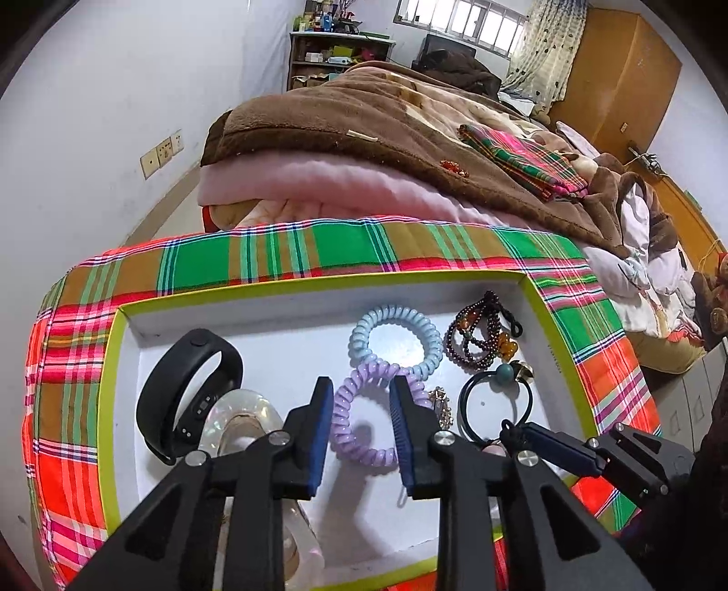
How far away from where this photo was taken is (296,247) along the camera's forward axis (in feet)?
0.645

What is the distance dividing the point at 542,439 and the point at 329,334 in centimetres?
13.9

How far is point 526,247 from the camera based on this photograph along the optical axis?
0.842ft

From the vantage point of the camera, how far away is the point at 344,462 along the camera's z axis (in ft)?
0.417

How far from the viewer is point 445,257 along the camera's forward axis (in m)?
0.219

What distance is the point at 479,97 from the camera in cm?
111.3

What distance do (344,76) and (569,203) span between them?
761mm

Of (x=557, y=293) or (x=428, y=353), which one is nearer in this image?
(x=428, y=353)

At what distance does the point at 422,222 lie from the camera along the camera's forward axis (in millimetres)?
241

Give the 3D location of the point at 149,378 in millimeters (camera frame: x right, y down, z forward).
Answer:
(-81, 25, 83)

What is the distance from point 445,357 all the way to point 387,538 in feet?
0.373

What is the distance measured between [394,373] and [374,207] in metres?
0.248

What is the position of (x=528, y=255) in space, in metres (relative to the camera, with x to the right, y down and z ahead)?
(0.176, -0.060, 0.250)

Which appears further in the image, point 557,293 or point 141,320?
point 557,293

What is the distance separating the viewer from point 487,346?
0.173 meters

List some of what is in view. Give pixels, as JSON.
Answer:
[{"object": "tray", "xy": [109, 364]}, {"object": "purple coil hair tie", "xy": [360, 423]}, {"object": "blue coil hair tie", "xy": [396, 341]}]

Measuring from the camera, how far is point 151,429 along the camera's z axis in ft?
0.262

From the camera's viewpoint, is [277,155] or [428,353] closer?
[428,353]
